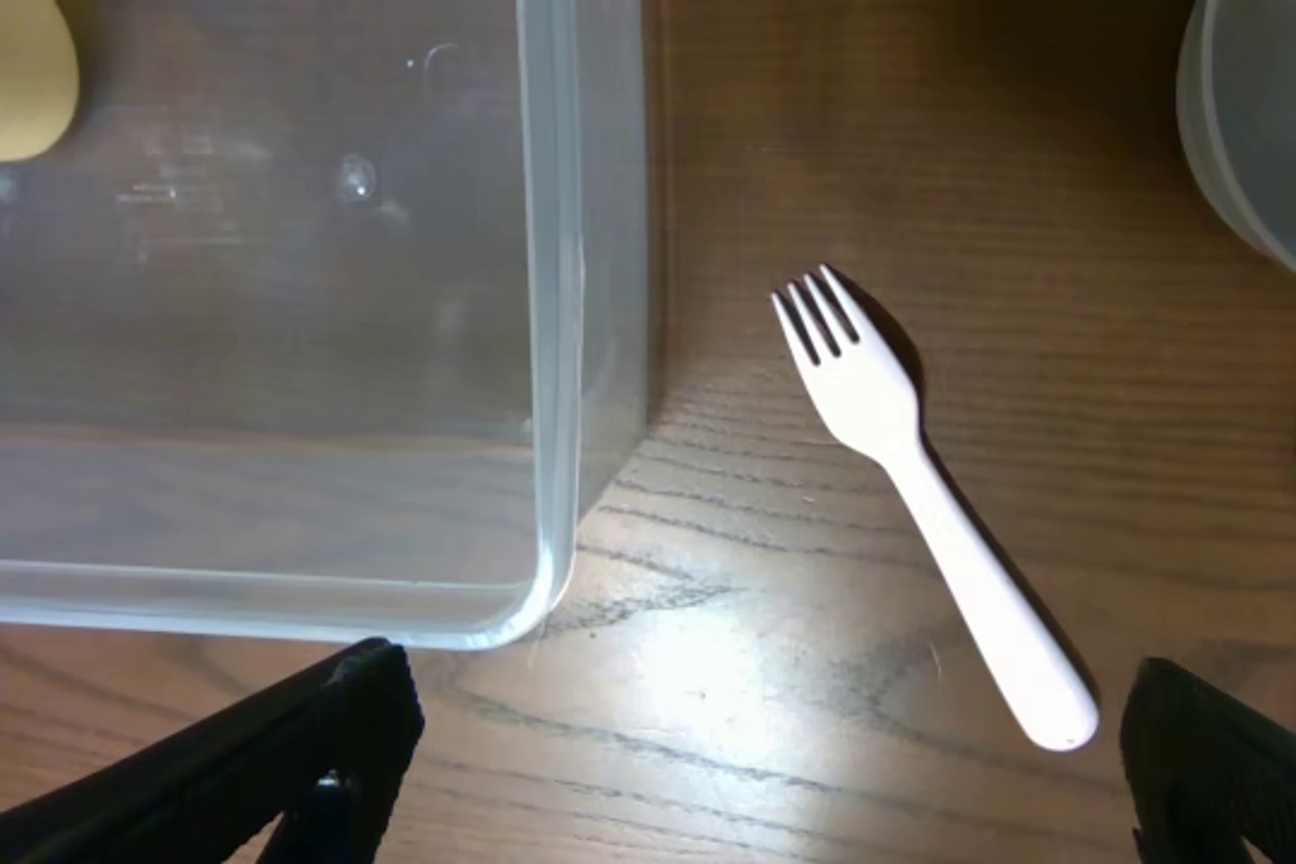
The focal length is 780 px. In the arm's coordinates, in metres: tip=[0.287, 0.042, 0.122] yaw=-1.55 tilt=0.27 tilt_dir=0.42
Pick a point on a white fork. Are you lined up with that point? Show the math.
White fork: pixel (932, 502)
Spot straight below the gripper: (810, 464)
Error right in the image ≈ 0.035 m
Error up in the image ≈ -0.010 m
Image right, in the arm's axes = (cos(yaw), sin(yaw)) = (cos(-1.55), sin(-1.55)) = (0.021, -1.000)
Image up, in the arm's axes = (-sin(yaw), cos(yaw)) = (1.000, 0.021)
Move = error right * image right + error up * image up = 0.035 * (0.021, -1.000) + (-0.010) * (1.000, 0.021) = (-0.009, -0.035) m
Target = tip + move = (0.287, 0.042) + (-0.009, -0.035) = (0.278, 0.007) m
Distance to move = sqrt((-0.009)^2 + (-0.035)^2) = 0.036 m
Lined up (within 0.02 m)? 0.036 >= 0.02, so no
